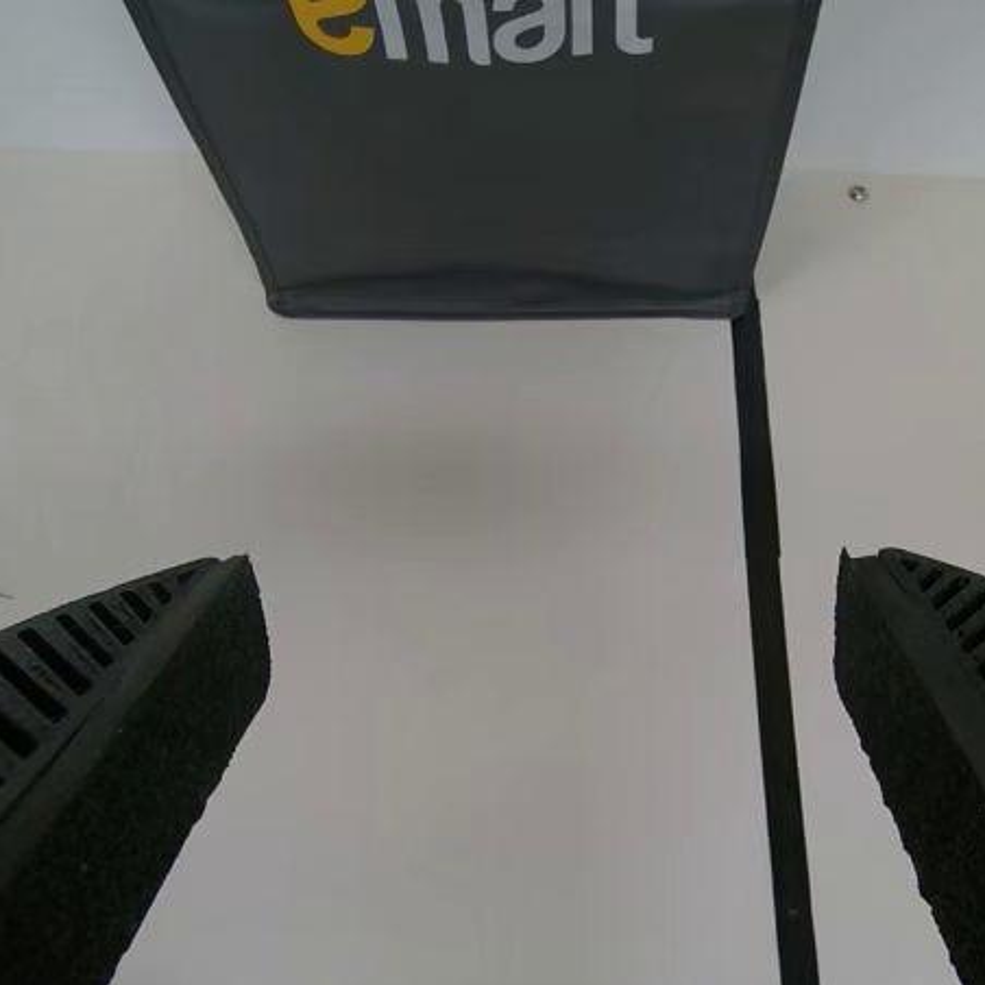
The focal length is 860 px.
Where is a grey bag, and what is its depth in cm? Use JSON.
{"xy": [502, 197], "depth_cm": 43.9}
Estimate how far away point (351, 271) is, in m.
0.496
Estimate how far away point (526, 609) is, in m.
0.453
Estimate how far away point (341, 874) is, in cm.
39.4
